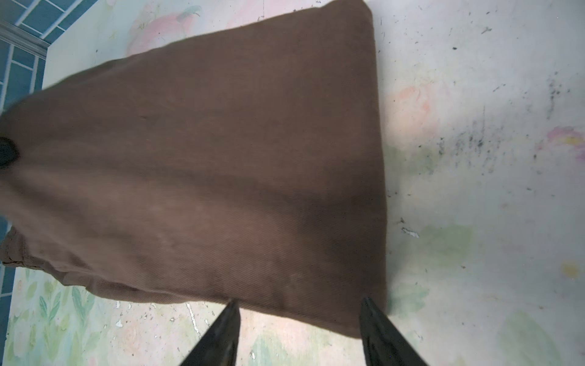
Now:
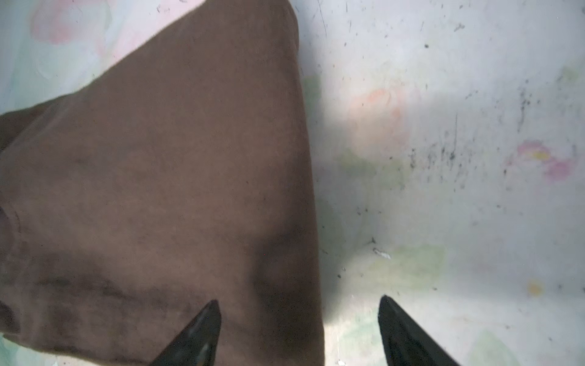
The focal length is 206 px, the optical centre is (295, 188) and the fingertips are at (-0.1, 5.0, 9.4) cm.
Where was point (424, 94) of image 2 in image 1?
[452, 89]
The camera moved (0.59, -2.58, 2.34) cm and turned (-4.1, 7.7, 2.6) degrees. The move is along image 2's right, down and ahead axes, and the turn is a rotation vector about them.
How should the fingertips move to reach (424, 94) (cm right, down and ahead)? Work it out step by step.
Match in image 1: (452, 89)
Lens distortion: small
Corrected for the turn = (452, 89) rotated by (4.1, -7.7, -2.6) degrees = (412, 74)
Shift in y = 74 - 94 = -20 px
Pixels from centre = 74 - 188 = -114 px
Depth = (focal length * move down - pixels from centre * move ahead) / shift = (206 * (-2.58) - (-114) * 2.34) / (-20) = (-531.48 - (-266.76)) / (-20) = -264.72 / (-20) = 13.2 cm
Right of the camera ~ 8.3 cm
Down from the camera ~ -5.7 cm
Offset = (right, down, depth) - fingertips = (8.3, -5.7, 13.2) - (-0.1, 5.0, 9.4) = (8.4, -10.7, 3.8) cm
Is that point where the fingertips would close? no
